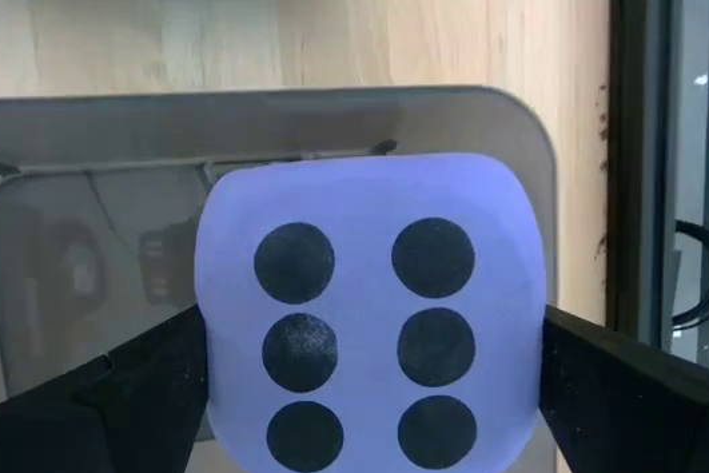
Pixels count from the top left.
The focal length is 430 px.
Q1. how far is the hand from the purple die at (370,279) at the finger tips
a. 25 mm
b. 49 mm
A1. a.

